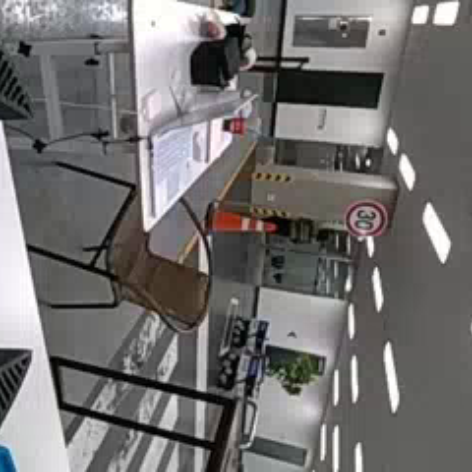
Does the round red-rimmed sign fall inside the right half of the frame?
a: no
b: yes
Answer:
b: yes
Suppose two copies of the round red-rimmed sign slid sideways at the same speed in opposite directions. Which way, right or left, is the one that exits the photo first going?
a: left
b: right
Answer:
b: right
